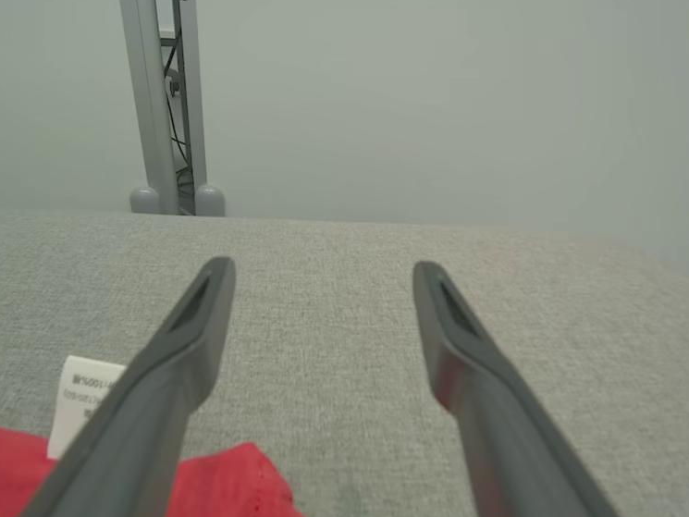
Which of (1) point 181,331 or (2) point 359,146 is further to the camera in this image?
(2) point 359,146

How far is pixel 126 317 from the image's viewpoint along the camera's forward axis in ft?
0.66

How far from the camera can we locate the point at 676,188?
633 mm

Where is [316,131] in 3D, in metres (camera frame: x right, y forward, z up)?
(-0.035, 0.573, 0.160)

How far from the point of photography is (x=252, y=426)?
15.7 centimetres

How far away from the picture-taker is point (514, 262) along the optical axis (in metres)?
0.29

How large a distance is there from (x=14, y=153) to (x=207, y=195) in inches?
9.49

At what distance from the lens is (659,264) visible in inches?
12.73

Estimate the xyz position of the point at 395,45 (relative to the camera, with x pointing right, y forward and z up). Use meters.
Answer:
(0.058, 0.529, 0.243)

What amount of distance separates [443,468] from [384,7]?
0.50 metres

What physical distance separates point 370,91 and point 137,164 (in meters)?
0.31

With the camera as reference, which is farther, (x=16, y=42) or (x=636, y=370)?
(x=16, y=42)

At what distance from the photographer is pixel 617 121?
583 millimetres

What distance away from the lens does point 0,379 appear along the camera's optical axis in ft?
0.53

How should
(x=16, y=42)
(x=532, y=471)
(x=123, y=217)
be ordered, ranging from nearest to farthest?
(x=532, y=471) → (x=123, y=217) → (x=16, y=42)

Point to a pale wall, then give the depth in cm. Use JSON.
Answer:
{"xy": [479, 60], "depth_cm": 54.0}

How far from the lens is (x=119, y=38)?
0.50m

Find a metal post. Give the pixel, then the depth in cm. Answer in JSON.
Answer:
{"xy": [145, 67], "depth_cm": 52.4}

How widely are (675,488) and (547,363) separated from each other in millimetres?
66
